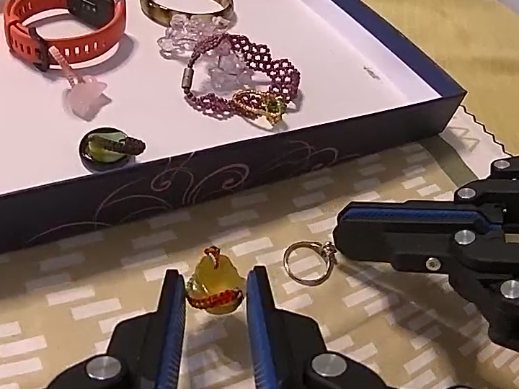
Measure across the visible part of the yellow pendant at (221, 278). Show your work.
True span ≈ 1.7 cm
Edge pixels: (206, 312), (230, 260)
Span in pixels = √((230 - 206)² + (312 - 260)²) = 57 px
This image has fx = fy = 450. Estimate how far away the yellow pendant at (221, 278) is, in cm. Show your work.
Distance = focal length × true span / span in pixels = 450 × 1.7 / 57 = 13.4 cm
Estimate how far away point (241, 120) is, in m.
0.214
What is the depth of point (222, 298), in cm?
12.4
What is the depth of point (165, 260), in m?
0.156
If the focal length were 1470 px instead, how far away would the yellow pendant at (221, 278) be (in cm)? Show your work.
Distance = focal length × true span / span in pixels = 1470 × 1.7 / 57 = 43.8 cm
